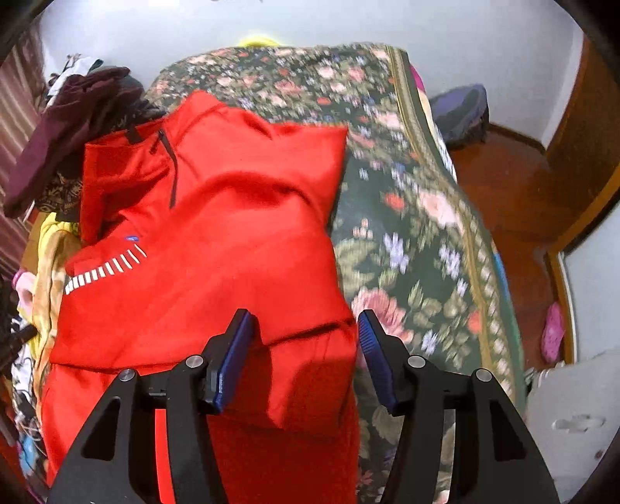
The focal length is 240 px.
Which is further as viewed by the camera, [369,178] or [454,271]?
[369,178]

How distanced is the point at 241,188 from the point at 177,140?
16.8 centimetres

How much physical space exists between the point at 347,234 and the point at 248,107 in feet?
0.996

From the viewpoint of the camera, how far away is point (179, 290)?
0.156 m

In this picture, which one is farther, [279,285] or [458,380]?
[279,285]

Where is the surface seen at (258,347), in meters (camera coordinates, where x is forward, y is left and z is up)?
(0.116, 0.023, -0.046)

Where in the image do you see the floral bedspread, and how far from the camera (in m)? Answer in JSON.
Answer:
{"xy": [419, 240], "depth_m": 0.181}

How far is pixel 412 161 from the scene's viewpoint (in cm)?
28.9

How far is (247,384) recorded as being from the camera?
10.4cm

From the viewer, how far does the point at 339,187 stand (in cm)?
20.1

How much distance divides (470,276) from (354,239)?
11.5cm

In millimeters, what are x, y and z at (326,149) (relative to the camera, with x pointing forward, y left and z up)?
(198, -21, 97)

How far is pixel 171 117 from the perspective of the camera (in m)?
0.257

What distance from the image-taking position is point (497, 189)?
89.6 centimetres

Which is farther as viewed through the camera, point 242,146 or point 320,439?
point 242,146

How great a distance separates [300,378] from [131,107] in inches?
18.51

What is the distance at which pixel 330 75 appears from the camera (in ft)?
1.402

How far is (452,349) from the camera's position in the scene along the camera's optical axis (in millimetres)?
138
